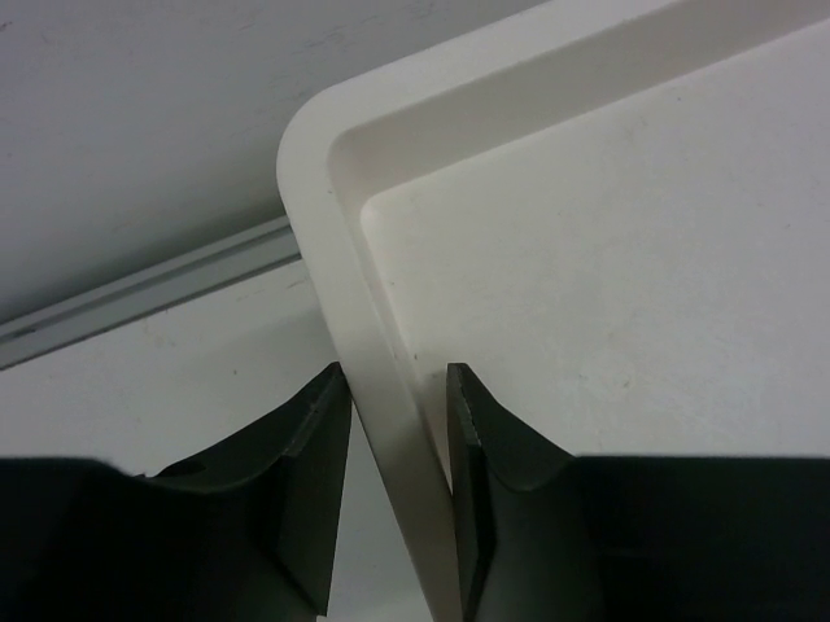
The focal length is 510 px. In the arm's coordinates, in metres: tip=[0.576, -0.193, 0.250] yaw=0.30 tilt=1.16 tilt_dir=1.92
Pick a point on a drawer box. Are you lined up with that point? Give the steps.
Drawer box: at (306, 157)
Where the gripper would land if lowered vertically: (398, 373)
Gap right in the image ≈ -0.021 m
Gap up in the image ≈ 0.056 m
Image right, in the arm's axes = (cos(yaw), sin(yaw)) = (cos(0.30), sin(0.30)) = (0.955, 0.296)
Image up, in the arm's axes = (-sin(yaw), cos(yaw)) = (-0.296, 0.955)
Move = gap right · image right + gap up · image up = -0.021 · (0.955, 0.296) + 0.056 · (-0.296, 0.955) = (-0.037, 0.047) m
Target = tip + move = (0.576, -0.193) + (-0.037, 0.047) = (0.539, -0.146) m
Distance to move = √((-0.037)² + 0.047²) = 0.060 m
Lined up (within 0.02 m)? 0.060 ≥ 0.02, so no
